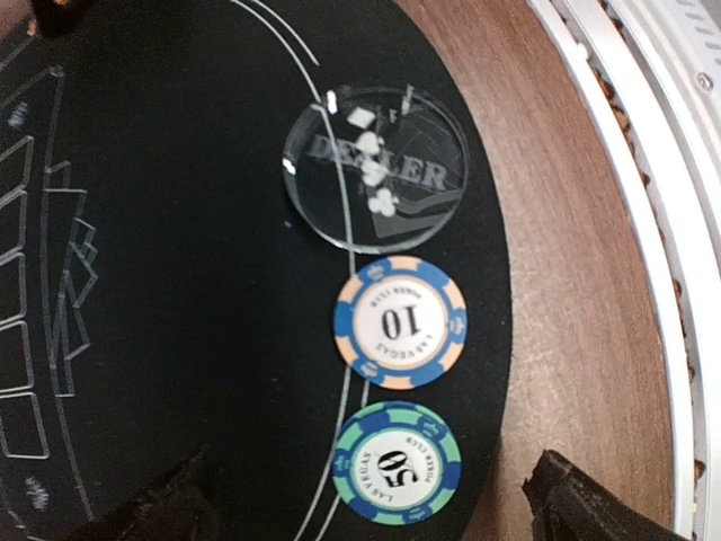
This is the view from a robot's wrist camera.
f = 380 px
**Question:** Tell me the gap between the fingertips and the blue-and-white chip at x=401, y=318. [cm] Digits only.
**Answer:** 5

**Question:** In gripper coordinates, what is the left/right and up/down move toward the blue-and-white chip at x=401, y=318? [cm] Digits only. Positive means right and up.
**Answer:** [1, 3]

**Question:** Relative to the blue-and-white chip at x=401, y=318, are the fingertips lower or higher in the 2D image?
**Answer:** lower

